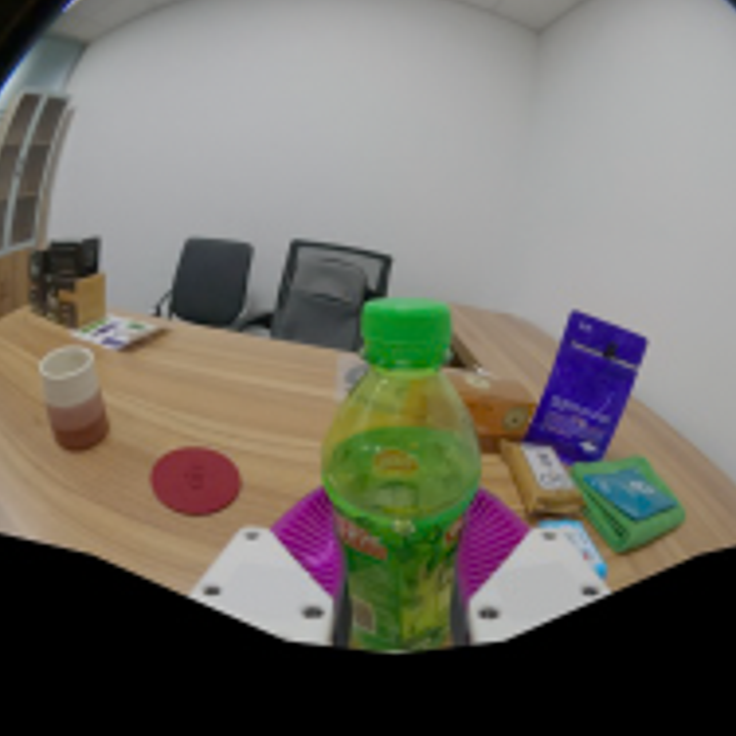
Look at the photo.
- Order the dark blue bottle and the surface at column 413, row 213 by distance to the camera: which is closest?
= Dark blue bottle not found.
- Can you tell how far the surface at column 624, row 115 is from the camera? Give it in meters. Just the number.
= 0.68
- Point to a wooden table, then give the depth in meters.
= column 232, row 409, 0.39 metres
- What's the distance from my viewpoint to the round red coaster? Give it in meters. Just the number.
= 0.27
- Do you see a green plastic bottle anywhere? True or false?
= True.
